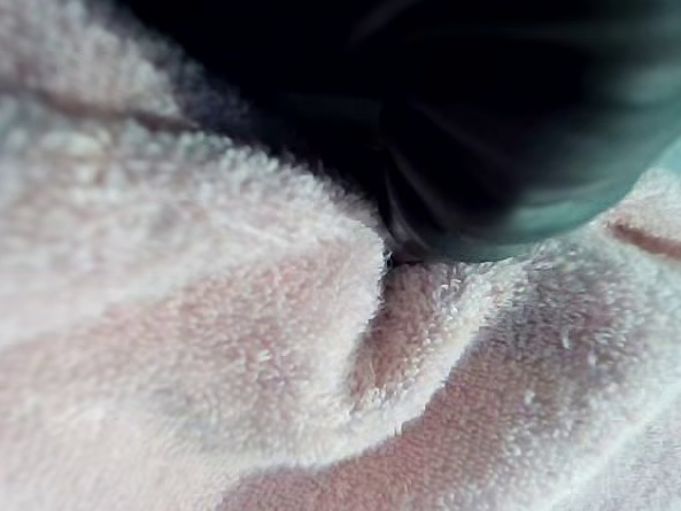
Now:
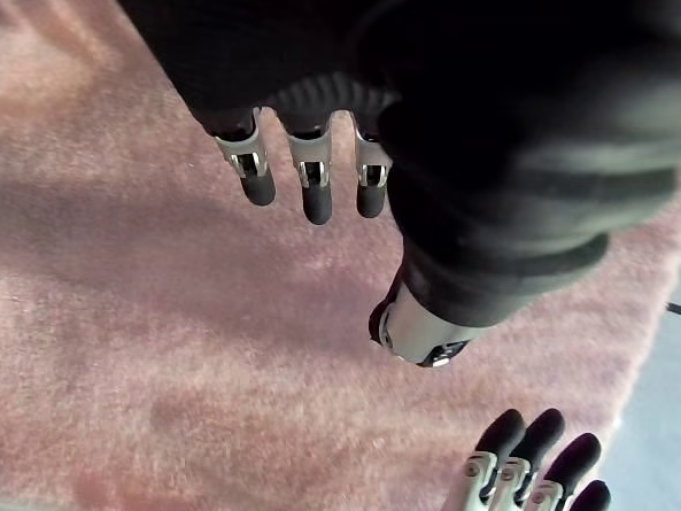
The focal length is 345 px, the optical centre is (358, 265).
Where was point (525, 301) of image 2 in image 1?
moved
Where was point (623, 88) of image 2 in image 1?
on the gripper
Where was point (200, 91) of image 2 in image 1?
on the gripper
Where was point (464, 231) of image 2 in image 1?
on the gripper
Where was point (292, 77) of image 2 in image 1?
on the gripper
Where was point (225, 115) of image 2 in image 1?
on the gripper
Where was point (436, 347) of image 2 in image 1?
on the gripper
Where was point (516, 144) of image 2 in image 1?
on the gripper
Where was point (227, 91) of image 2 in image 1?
on the gripper
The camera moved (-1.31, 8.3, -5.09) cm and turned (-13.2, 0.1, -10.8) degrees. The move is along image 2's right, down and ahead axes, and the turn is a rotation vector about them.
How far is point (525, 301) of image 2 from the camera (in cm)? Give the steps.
In image 1: it moved, so can't triangulate
Estimated depth ≈ 8.0 cm
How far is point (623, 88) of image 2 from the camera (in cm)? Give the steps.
In image 1: it moves with the camera, so can't triangulate
Estimated depth ≈ 4.2 cm
